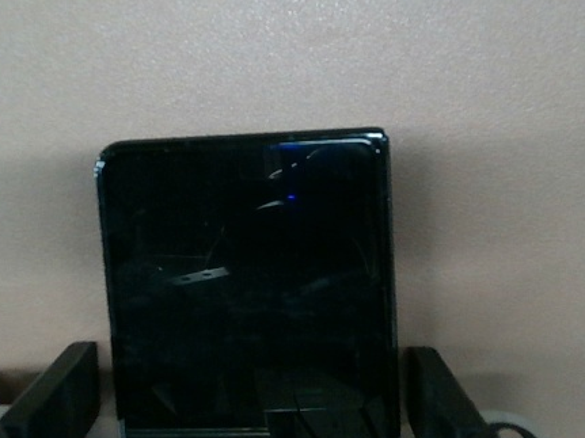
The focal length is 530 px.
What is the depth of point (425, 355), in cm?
13.7
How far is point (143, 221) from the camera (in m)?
0.12
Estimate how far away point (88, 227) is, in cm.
13.6
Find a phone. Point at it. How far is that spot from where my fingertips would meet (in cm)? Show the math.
Where the fingertips would meet: at (254, 355), depth ≈ 16.4 cm
Phone: at (249, 242), depth ≈ 11.7 cm
Ahead = object depth - fingertip depth = 11.7 - 16.4 = -4.7 cm
Right of the fingertips ≈ 0.2 cm
Down from the fingertips ≈ -4.3 cm
Distance = √(ahead² + right² + down²) = √((-4.7)² + 0.2² + (-4.3)²) = 6.4 cm
